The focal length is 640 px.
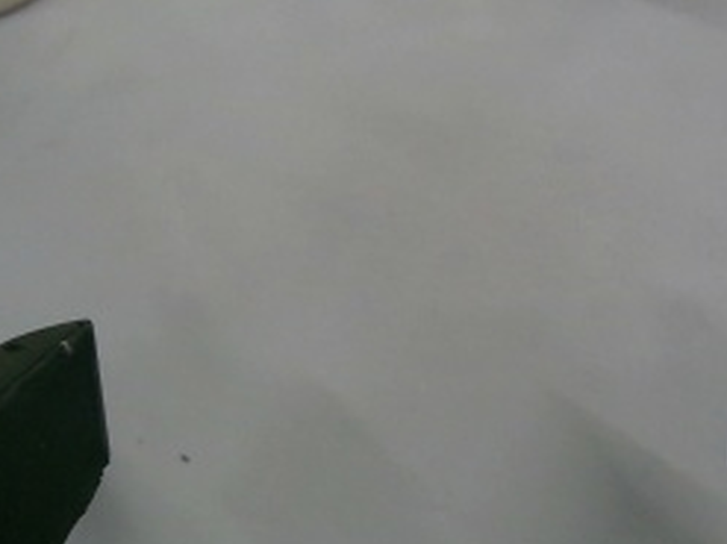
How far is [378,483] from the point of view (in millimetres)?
114

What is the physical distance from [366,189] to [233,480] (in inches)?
2.77

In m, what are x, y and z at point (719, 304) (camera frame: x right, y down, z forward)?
(0.073, 0.007, 0.131)

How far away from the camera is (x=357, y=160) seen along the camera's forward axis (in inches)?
6.00

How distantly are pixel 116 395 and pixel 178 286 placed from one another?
0.085 feet

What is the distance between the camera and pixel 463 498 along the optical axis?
11.2 cm

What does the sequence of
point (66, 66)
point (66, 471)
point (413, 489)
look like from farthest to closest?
point (66, 66), point (413, 489), point (66, 471)

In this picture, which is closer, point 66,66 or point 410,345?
point 410,345

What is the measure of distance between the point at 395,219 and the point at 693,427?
73mm

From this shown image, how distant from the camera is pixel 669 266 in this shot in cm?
13.6

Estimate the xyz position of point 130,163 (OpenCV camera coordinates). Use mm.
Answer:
(-56, -26, 154)

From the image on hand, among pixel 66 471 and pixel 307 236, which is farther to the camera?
pixel 307 236

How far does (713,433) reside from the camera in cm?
11.7

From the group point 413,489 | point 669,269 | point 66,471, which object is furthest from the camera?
point 669,269

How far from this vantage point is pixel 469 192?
5.78 inches

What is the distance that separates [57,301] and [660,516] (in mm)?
125

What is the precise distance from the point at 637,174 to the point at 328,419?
0.09 m

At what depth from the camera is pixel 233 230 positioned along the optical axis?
0.469ft

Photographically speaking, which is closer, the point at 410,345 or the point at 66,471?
the point at 66,471

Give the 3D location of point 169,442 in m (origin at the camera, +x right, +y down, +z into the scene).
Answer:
(-0.037, 0.032, 0.119)

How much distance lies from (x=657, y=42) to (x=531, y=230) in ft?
0.23

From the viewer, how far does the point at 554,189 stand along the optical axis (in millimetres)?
147

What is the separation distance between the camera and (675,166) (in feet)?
0.49
